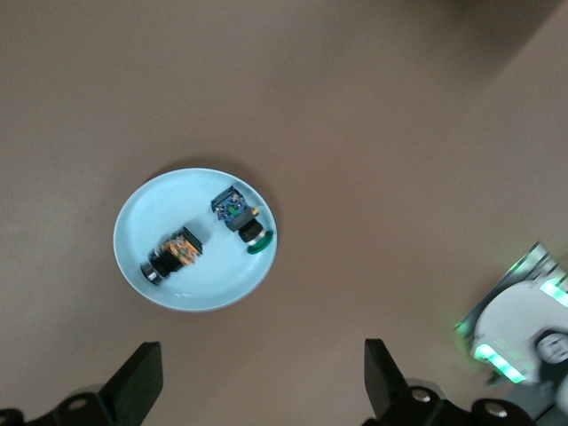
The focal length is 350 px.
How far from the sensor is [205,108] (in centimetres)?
36.6

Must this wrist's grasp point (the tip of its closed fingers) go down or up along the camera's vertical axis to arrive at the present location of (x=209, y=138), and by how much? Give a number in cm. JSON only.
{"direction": "up", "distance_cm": 14.8}

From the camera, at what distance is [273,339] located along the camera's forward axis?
50.4cm

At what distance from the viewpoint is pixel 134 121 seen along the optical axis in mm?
355

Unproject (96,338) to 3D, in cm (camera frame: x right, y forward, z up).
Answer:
(-24.4, 43.7, -15.6)

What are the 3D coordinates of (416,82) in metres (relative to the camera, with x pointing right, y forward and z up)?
(0.155, 0.409, 0.161)

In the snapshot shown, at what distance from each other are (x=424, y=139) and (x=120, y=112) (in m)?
0.358

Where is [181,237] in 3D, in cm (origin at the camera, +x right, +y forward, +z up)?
(-11.8, 38.7, -2.3)

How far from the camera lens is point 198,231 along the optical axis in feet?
1.359

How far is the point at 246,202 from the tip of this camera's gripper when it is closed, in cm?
24.8

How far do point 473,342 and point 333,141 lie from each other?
0.456 m

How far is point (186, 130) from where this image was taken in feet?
1.213

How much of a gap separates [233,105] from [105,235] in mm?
208

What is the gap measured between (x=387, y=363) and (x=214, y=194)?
311mm

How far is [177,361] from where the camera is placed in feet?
1.574

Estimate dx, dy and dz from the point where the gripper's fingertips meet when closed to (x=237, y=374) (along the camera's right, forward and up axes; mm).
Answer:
(-64, 349, -175)

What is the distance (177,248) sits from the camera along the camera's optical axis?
384mm

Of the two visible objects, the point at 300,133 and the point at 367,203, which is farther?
the point at 367,203

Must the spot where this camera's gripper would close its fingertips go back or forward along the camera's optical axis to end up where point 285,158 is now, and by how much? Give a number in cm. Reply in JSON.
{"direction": "forward", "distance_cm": 24.3}

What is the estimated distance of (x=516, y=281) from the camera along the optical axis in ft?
1.868

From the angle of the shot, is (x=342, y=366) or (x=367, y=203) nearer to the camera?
(x=367, y=203)

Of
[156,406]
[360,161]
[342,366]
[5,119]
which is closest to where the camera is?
[5,119]

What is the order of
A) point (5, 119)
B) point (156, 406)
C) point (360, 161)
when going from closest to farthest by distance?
point (5, 119), point (360, 161), point (156, 406)

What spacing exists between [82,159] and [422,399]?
1.239 feet

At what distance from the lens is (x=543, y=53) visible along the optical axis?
1.421 feet

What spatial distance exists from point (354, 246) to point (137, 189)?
0.937 ft

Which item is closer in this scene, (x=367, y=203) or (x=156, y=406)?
(x=367, y=203)
